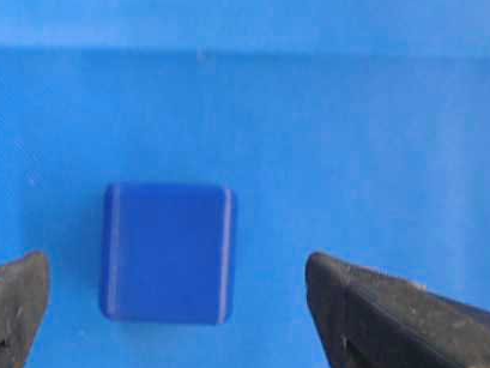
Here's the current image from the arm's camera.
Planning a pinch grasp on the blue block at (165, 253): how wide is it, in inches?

Roughly 1.5 in

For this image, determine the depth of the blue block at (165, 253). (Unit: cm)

Roughly 22.1 cm

